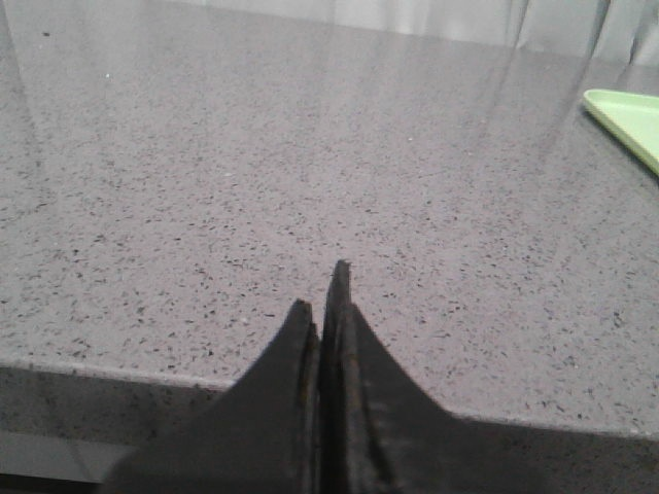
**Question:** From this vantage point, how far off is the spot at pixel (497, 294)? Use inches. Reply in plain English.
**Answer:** The spot at pixel (497, 294) appears at a camera distance of 9.0in.

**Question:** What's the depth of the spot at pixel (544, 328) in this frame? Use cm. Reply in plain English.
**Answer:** Measured from the camera, the spot at pixel (544, 328) is 21.3cm away.

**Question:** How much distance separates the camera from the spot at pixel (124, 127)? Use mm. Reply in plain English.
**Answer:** The camera sees the spot at pixel (124, 127) at a depth of 337mm.

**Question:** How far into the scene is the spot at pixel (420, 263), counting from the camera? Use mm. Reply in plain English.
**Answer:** The camera is separated from the spot at pixel (420, 263) by 242mm.

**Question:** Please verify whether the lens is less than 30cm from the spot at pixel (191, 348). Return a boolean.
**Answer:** True

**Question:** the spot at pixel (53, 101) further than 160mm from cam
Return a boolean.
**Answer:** True

